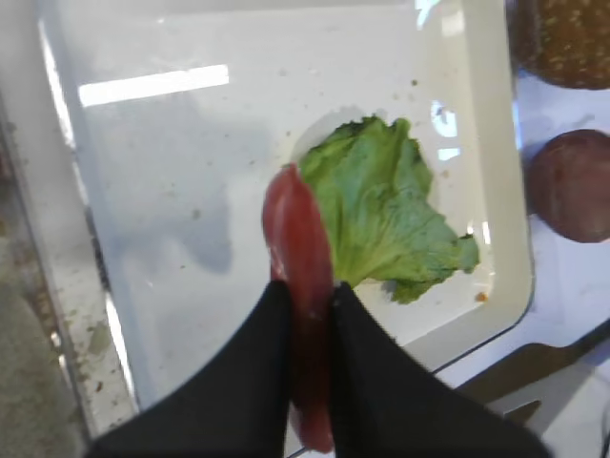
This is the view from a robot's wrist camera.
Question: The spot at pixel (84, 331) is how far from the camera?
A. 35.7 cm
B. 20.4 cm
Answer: B.

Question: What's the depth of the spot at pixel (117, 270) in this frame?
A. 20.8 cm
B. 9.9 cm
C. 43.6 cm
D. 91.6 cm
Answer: A.

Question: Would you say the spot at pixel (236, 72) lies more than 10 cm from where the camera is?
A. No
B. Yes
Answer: B.

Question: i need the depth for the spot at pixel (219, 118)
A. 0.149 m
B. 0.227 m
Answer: B.

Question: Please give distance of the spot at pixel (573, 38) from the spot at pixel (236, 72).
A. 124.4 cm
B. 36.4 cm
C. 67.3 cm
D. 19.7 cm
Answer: D.

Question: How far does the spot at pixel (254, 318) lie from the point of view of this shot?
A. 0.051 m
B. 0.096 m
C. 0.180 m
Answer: B.

